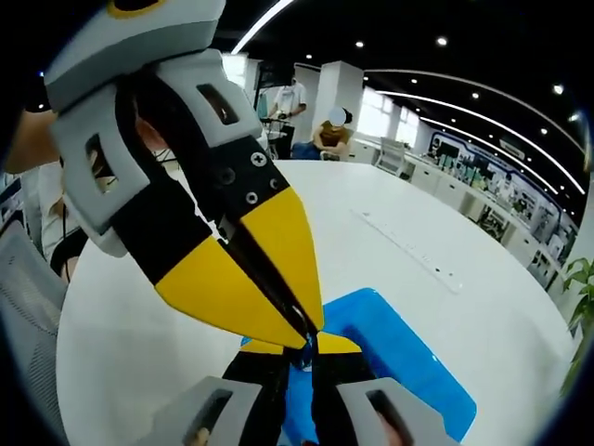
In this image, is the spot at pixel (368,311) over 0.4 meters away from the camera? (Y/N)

N

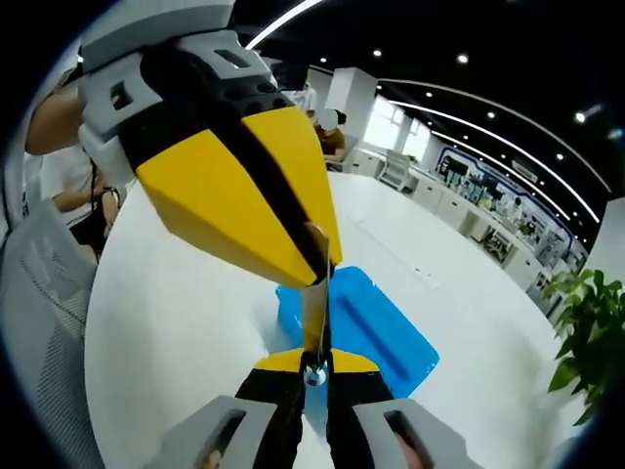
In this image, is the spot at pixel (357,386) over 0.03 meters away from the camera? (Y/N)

Y

